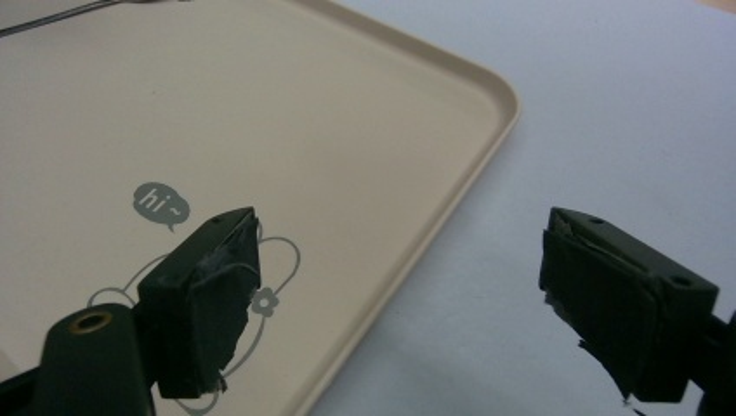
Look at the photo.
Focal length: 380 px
### What's the distance from my viewpoint to the spot at (693, 276)?
6.5 centimeters

### Identify whichever of the spot at (49, 118) and the spot at (37, 44) lies farther from the camera.
the spot at (37, 44)

### In this picture, how far from the camera is the spot at (705, 51)?
27.7 centimeters

### What is the distance between the camera and the spot at (414, 129)?
21.3 centimeters

### the depth at the spot at (603, 347)?
7.7 centimeters

### Could you estimate how far the spot at (476, 186) is from the camera?
19.5 centimeters

